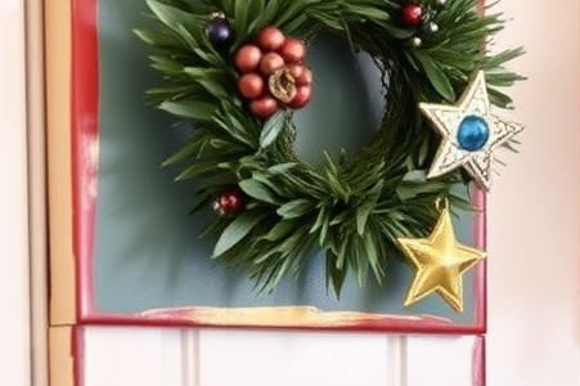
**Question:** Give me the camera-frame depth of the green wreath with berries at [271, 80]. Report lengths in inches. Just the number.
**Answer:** 62.8

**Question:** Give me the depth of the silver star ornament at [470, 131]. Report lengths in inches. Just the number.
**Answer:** 65.8

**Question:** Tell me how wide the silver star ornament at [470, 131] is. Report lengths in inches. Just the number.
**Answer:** 2.2

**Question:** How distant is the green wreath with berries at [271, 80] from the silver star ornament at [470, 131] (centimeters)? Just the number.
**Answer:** 12.6

